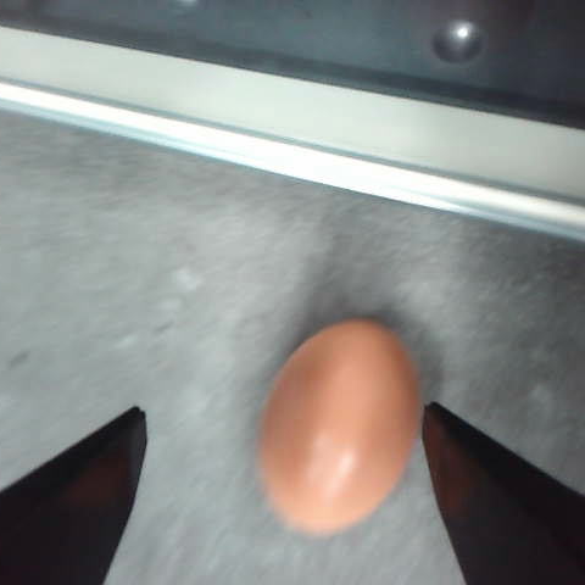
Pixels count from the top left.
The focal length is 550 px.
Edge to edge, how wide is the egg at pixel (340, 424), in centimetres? Looks like 4.3 cm.
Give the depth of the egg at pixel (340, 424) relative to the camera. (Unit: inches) I'd estimate 5.8 in.
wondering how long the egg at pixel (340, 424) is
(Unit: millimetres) It comes to about 62 mm.
